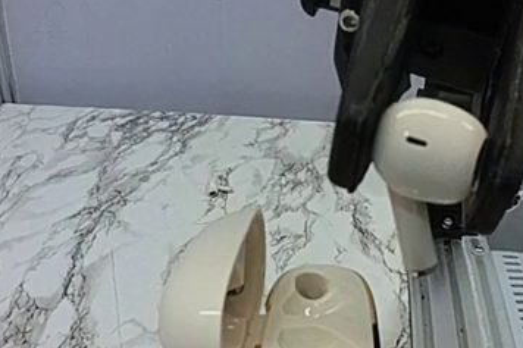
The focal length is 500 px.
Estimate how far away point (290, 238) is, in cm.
49.2
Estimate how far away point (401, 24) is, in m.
0.078
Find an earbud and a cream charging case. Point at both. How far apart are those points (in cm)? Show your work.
Earbud: pixel (428, 141), depth ≈ 7.0 cm
Cream charging case: pixel (310, 344), depth ≈ 8.4 cm
Offset across the image ≈ 4.0 cm
Depth offset = 8.4 − 7.0 = 1.4 cm
Distance = √(offset across the image² + depth offset²) = √(4.0² + 1.4²) = 4.2 cm
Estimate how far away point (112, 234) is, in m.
0.486
